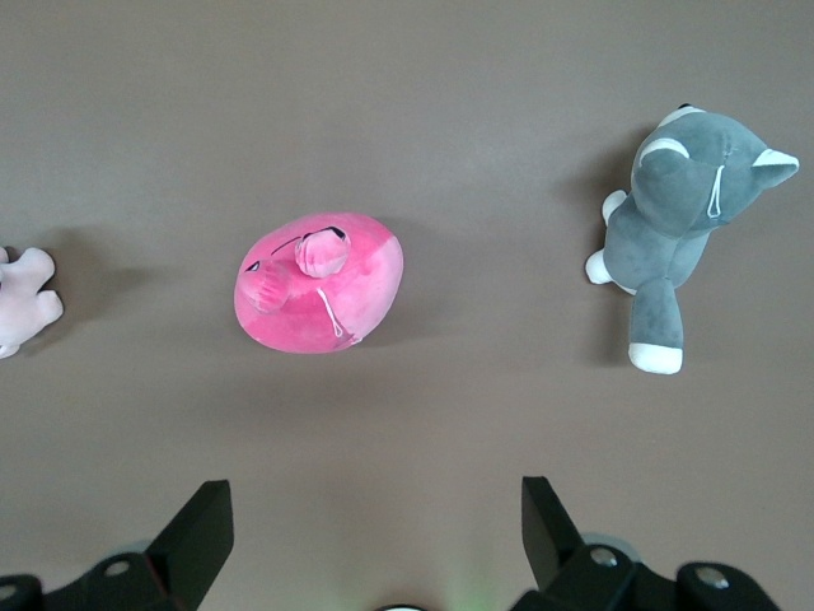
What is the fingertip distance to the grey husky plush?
0.428 metres
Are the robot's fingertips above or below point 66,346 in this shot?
Below
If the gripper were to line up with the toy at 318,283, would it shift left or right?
Left
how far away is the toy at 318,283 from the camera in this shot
0.465 metres
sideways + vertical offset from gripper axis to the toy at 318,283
0.072 metres to the left; 0.047 metres up
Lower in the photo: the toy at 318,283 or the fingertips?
The fingertips
